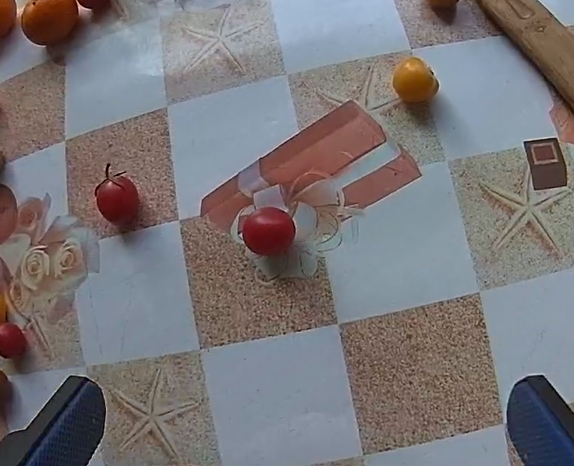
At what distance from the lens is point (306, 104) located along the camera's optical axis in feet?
0.771

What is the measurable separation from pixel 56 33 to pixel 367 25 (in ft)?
0.617

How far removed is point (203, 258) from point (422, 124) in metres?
0.125

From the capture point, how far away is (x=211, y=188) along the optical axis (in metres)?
0.234

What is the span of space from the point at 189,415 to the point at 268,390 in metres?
0.042

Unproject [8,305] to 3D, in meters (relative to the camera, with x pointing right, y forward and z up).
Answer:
(-0.162, 0.243, -0.041)

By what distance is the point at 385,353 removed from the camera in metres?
0.207

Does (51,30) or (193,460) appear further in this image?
(51,30)

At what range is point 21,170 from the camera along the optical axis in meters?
0.258

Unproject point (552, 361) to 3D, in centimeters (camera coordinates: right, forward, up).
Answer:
(12.2, 19.1, -5.9)

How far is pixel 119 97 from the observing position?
0.833ft

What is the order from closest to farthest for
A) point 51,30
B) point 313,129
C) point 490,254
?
point 490,254
point 313,129
point 51,30

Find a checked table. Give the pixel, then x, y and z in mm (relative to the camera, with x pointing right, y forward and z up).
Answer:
(394, 321), at (48, 209, -40)

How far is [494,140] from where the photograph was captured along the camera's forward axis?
216 millimetres

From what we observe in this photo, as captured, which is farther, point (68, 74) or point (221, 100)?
point (68, 74)

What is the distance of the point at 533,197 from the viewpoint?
20.8 cm

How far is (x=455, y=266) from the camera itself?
20.9cm

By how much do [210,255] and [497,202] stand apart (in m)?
0.139
